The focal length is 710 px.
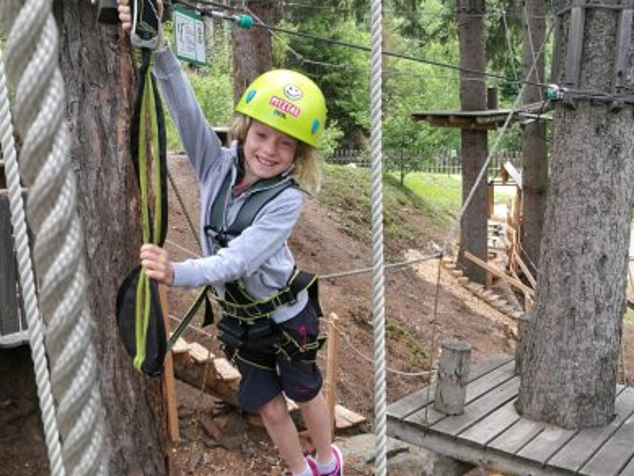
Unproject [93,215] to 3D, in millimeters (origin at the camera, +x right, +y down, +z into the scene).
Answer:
(-597, -59, 1891)

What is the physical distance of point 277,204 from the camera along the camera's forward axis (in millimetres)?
1907

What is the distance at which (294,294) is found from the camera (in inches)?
80.0

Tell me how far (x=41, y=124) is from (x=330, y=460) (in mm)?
1713

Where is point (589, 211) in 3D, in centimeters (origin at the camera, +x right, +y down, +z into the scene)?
(136, -14, 357)

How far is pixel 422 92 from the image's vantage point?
20.8 metres

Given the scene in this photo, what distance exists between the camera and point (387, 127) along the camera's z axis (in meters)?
16.9

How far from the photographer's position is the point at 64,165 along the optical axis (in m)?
0.73

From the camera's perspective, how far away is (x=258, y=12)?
7498 millimetres

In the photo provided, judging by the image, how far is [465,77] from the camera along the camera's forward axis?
9.70 m

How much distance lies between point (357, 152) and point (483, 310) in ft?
34.4

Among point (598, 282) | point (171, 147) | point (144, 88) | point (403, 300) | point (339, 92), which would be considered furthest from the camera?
point (339, 92)

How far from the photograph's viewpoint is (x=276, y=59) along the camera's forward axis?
1686cm

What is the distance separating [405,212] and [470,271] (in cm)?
322

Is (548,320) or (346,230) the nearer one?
(548,320)

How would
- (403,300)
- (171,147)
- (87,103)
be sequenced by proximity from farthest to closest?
(171,147)
(403,300)
(87,103)

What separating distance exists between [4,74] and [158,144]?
73 cm

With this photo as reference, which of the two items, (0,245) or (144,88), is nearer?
(144,88)

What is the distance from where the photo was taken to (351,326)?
295 inches

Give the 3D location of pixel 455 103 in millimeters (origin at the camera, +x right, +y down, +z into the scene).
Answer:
(4711, -4583, 24158)

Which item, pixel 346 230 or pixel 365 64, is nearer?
pixel 346 230

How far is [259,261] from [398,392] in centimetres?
509

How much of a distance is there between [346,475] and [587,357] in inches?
68.3
